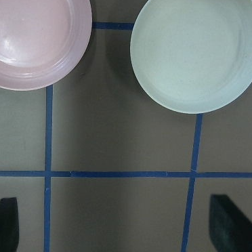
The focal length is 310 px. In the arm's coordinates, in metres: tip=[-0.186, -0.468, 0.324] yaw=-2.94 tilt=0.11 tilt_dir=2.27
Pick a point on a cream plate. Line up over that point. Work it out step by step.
Cream plate: at (198, 43)
Spot straight below the gripper: (83, 83)
Gap right in the image: about 0.176 m
Gap up in the image: about 0.062 m
Image right, in the arm's axes = (cos(yaw), sin(yaw)) = (cos(-2.94), sin(-2.94)) = (-0.980, -0.200)
Image up, in the arm's axes = (-sin(yaw), cos(yaw)) = (0.200, -0.980)
Move = gap right * image right + gap up * image up = 0.176 * (-0.980, -0.200) + 0.062 * (0.200, -0.980) = (-0.160, -0.096) m
Goal = tip + move = (-0.186, -0.468) + (-0.160, -0.096) = (-0.346, -0.564) m
Distance to move = sqrt((-0.160)^2 + (-0.096)^2) = 0.187 m
Lined up before the move (within 0.02 m)? 0.187 >= 0.02, so no
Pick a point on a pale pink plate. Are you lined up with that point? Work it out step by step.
Pale pink plate: at (19, 17)
Spot straight below the gripper: (83, 83)
Gap right in the image: about -0.094 m
Gap up in the image: about 0.102 m
Image right, in the arm's axes = (cos(yaw), sin(yaw)) = (cos(-2.94), sin(-2.94)) = (-0.980, -0.200)
Image up, in the arm's axes = (-sin(yaw), cos(yaw)) = (0.200, -0.980)
Move = gap right * image right + gap up * image up = -0.094 * (-0.980, -0.200) + 0.102 * (0.200, -0.980) = (0.113, -0.081) m
Goal = tip + move = (-0.186, -0.468) + (0.113, -0.081) = (-0.073, -0.549) m
Distance to move = sqrt(0.113^2 + (-0.081)^2) = 0.139 m
Lined up (within 0.02 m)? 0.139 >= 0.02, so no
